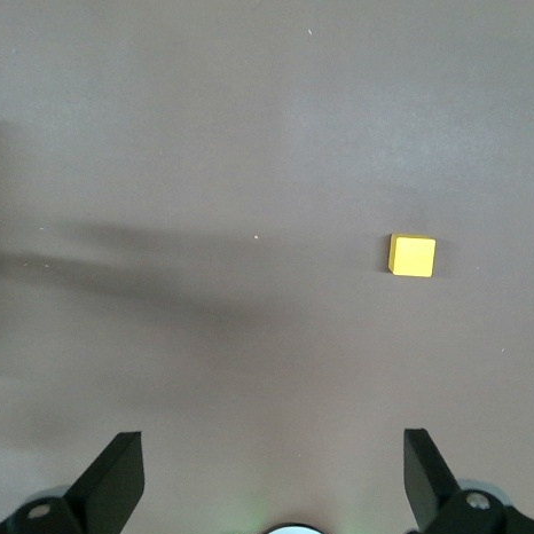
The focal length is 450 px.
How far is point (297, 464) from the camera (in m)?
0.697
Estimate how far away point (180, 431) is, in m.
0.696
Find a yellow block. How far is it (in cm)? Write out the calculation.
Position in the image: (411, 254)
Opposite edges: (389, 253), (433, 258)
Size in pixels = sqrt((433 - 389)^2 + (258 - 253)^2) = 44 px
Real size: about 5.7 cm
Depth = focal length * real size / size in pixels = 450 * 5.7 / 44 = 58.3 cm
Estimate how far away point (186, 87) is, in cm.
58.7
